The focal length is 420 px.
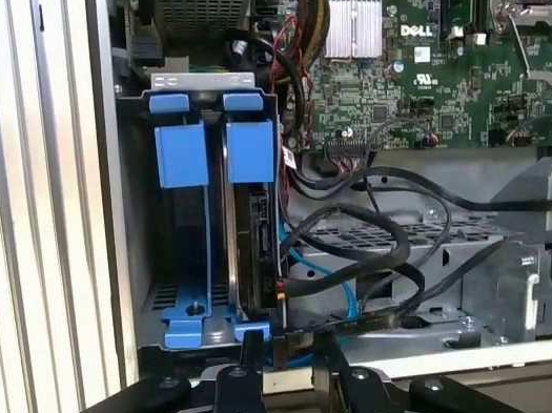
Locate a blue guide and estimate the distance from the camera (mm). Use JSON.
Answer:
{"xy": [181, 155], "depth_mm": 177}

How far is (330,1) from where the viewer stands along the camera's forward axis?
1.032 feet

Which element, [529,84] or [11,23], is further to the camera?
[529,84]

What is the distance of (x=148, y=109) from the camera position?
0.580 feet

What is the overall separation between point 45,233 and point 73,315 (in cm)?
6.7

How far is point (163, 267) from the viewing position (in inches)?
12.04

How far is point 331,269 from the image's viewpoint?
0.835ft

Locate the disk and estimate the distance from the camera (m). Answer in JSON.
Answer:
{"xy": [259, 248], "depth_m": 0.192}

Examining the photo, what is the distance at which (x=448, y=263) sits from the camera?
0.271 m

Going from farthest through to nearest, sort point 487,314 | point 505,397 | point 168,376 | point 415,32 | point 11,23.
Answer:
1. point 415,32
2. point 11,23
3. point 487,314
4. point 505,397
5. point 168,376

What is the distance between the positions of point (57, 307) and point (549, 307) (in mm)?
356

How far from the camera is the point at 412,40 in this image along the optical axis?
0.336 m

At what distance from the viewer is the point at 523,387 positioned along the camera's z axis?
0.206m

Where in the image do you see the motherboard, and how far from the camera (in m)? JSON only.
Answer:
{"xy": [425, 80], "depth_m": 0.342}

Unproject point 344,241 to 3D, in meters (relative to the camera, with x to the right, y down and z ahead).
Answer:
(0.047, 0.024, 0.292)

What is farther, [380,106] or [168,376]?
[380,106]

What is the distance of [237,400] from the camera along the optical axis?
9.5cm

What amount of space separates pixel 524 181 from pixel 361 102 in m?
0.130

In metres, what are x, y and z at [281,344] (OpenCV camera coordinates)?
(0.002, 0.057, 0.169)

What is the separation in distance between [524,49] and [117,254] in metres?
0.363
